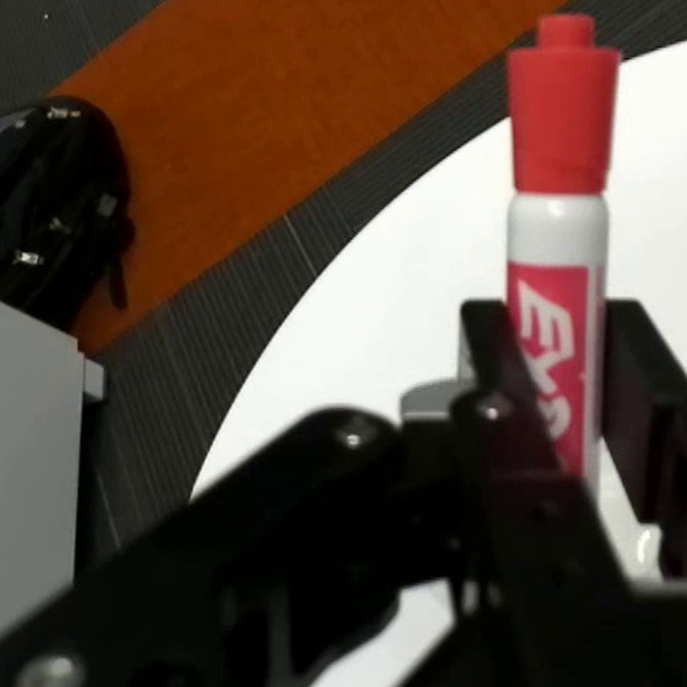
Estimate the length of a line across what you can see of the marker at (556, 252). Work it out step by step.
Real size: about 1.6 cm
Opposite edges: (509, 250), (606, 255)
Size in pixels = sqrt((606 - 509)^2 + (255 - 250)^2) = 97 px
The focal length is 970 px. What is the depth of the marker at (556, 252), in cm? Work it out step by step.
Distance = focal length * real size / size in pixels = 970 * 1.6 / 97 = 16.0 cm
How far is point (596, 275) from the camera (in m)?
0.156
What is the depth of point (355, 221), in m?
1.436
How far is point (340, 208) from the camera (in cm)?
145.8
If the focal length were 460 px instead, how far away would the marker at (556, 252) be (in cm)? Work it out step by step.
Distance = focal length * real size / size in pixels = 460 * 1.6 / 97 = 7.6 cm
